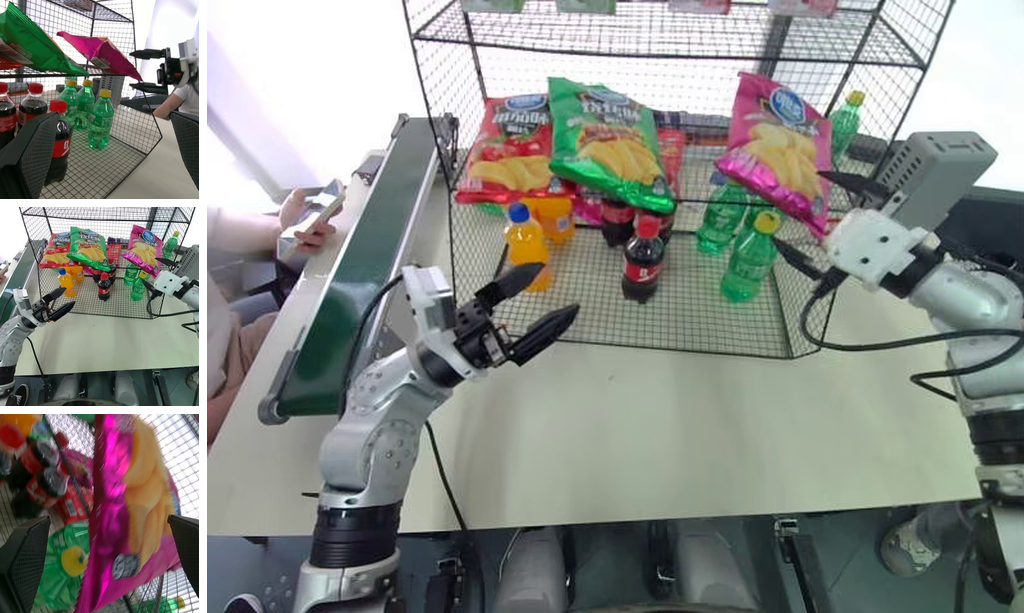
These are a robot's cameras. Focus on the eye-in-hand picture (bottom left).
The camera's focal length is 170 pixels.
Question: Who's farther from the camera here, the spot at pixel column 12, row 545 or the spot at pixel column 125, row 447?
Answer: the spot at pixel column 125, row 447

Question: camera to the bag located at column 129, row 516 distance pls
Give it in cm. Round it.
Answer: approximately 10 cm

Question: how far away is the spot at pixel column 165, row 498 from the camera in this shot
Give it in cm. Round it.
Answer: approximately 14 cm

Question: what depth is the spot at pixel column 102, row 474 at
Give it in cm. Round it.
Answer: approximately 10 cm

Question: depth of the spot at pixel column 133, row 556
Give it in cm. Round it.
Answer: approximately 11 cm

